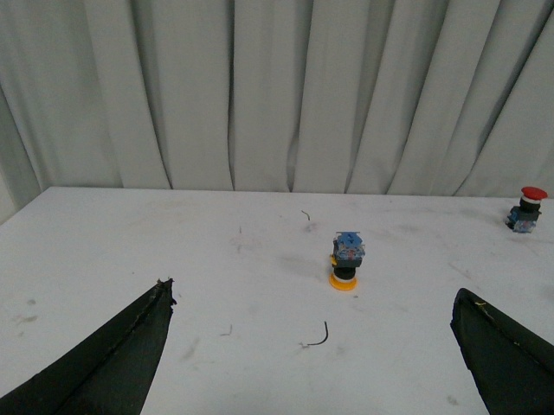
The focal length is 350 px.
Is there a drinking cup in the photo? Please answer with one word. No
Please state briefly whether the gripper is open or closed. The gripper is open.
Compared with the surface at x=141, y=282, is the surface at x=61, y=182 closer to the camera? no
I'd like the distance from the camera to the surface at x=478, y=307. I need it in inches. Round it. 4 inches
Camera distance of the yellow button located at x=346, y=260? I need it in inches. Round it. 17 inches
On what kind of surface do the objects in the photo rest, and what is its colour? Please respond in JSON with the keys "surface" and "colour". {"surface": "table", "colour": "white"}
